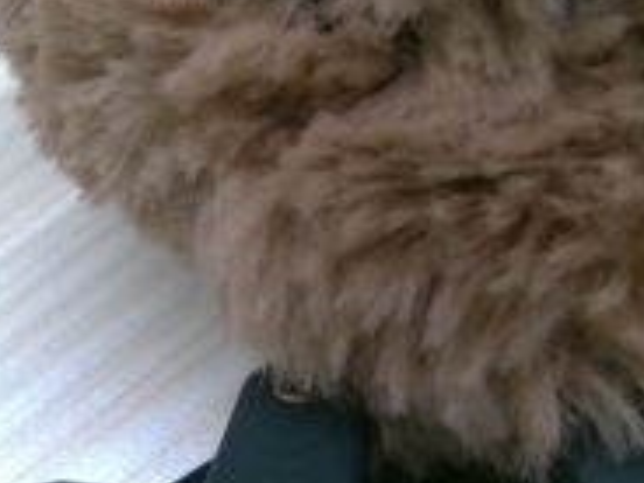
> Next, the distance between point (131, 428) and point (117, 446). Use centimetres.
0.4
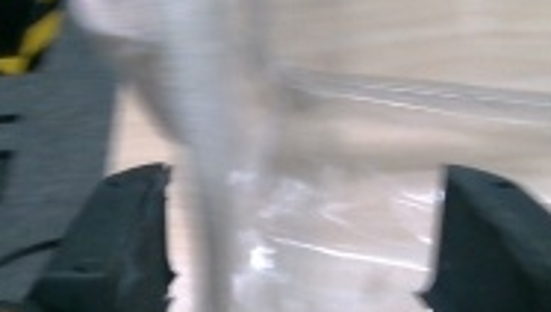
> Next, the distance between point (33, 245) and point (27, 207). Use centimetres.
8.2
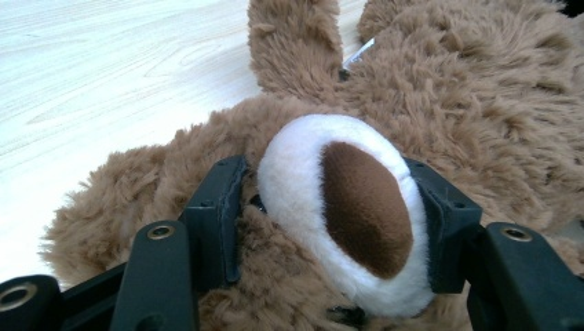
> Next, the distance between point (221, 257) and point (299, 301). Use centimetres.
2.3
